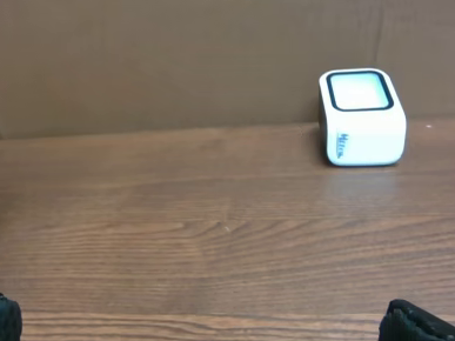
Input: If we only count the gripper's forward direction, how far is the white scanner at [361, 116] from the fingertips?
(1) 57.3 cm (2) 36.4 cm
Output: 2
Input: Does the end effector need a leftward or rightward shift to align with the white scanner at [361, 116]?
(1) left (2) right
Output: 2
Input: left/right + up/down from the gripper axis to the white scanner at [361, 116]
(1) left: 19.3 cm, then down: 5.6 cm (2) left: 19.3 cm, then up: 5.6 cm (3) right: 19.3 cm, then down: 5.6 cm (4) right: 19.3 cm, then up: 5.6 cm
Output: 3
